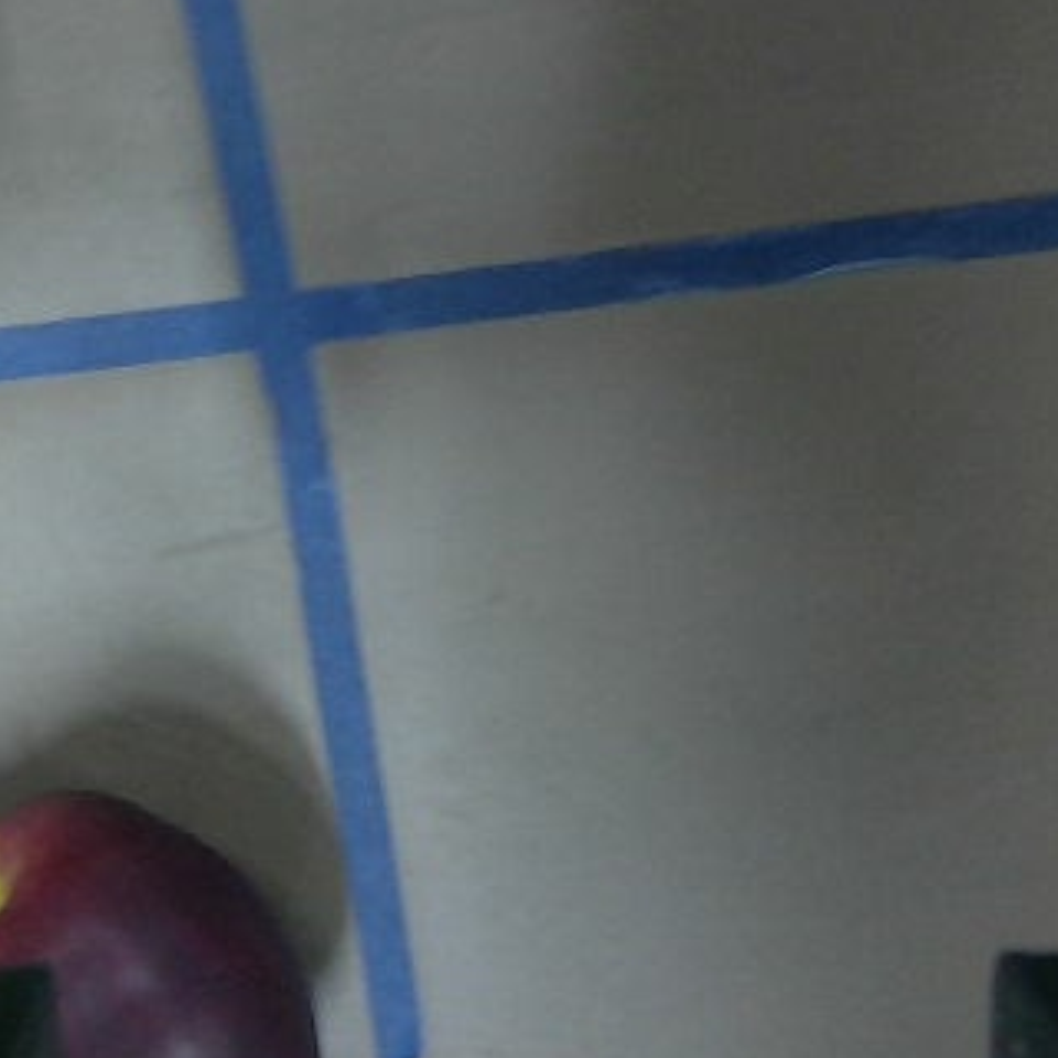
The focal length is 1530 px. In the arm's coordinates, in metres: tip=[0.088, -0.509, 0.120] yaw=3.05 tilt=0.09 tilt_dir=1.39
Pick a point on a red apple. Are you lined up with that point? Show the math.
Red apple: at (183, 1013)
Going straight down, the gripper lands at: (471, 613)
Error right in the picture ≈ -0.050 m
Error up in the picture ≈ -0.055 m
Picture right, in the arm's axes = (cos(yaw), sin(yaw)) = (cos(3.05), sin(3.05)) = (-0.996, 0.091)
Picture up, in the arm's axes = (-sin(yaw), cos(yaw)) = (-0.091, -0.996)
Move = error right · picture right + error up · picture up = -0.050 · (-0.996, 0.091) + (-0.055) · (-0.091, -0.996) = (0.055, 0.050) m
Goal = tip + move = (0.088, -0.509) + (0.055, 0.050) = (0.143, -0.459) m
Length of the move = √(0.055² + 0.050²) = 0.074 m
Lined up (within 0.02 m)? 0.074 ≥ 0.02, so no
